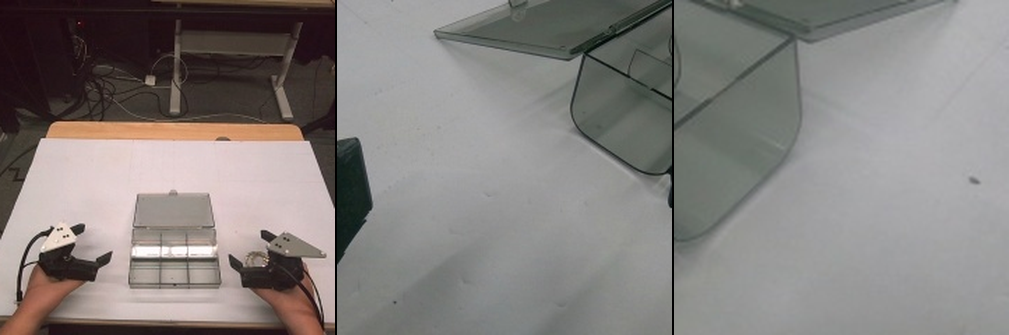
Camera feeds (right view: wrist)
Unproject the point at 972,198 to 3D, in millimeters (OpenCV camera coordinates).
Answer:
(42, 10, 162)

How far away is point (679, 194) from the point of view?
0.137 meters

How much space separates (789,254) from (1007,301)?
62mm

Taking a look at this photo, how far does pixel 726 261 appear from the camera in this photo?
0.148 meters

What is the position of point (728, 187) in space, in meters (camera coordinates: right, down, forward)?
(-0.035, 0.006, 0.155)

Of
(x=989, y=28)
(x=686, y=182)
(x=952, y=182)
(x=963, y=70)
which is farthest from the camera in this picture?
(x=989, y=28)

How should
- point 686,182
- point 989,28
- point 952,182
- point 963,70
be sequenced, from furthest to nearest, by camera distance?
point 989,28 > point 963,70 > point 952,182 > point 686,182

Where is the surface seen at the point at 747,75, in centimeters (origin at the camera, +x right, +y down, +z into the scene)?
(-2.5, -2.5, 13.6)

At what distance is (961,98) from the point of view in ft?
0.639

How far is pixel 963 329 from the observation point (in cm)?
13.3

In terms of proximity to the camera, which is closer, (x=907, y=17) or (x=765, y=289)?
(x=765, y=289)

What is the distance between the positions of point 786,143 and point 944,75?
76mm

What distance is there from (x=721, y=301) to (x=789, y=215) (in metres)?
0.033

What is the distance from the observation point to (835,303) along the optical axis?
0.139m

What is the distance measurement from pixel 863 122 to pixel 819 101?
0.021 meters

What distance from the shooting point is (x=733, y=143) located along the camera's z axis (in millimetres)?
145

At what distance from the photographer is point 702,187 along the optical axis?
0.144 metres

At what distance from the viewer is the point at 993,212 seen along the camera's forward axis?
15.8 cm

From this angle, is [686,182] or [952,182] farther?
[952,182]

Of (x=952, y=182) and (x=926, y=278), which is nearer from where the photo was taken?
(x=926, y=278)

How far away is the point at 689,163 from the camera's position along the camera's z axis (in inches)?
5.25

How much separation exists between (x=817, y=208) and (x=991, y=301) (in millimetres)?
58
